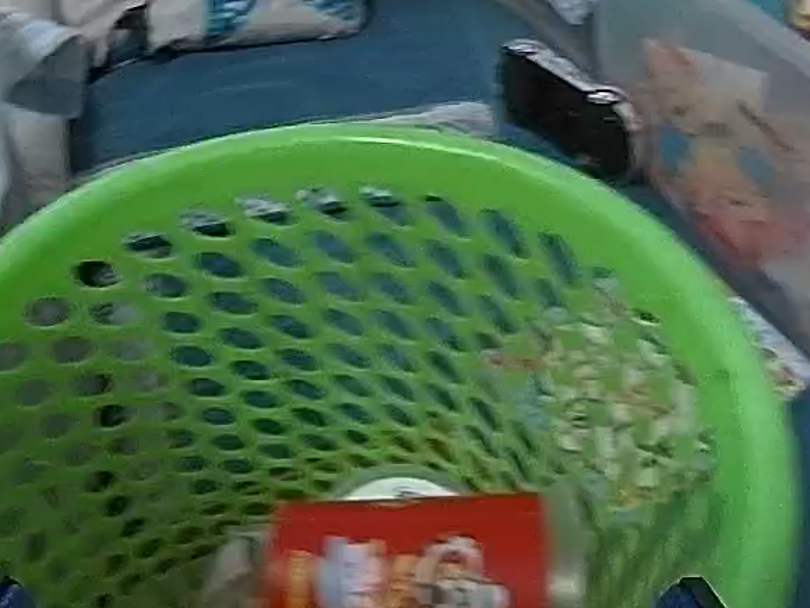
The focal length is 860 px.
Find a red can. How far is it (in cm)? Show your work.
Pixel: (472, 577)
Endpoints: (267, 586), (583, 586)
Apparent span = 583 - 267 = 316 px
Real span ~ 11.8 cm
Depth = focal length * real span / apparent span = 860 * 11.8 / 316 = 32.1 cm
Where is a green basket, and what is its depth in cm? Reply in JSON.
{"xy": [239, 326], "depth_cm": 36.2}
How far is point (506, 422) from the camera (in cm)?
36.5
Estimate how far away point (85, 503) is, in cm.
34.2
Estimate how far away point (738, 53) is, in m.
0.532
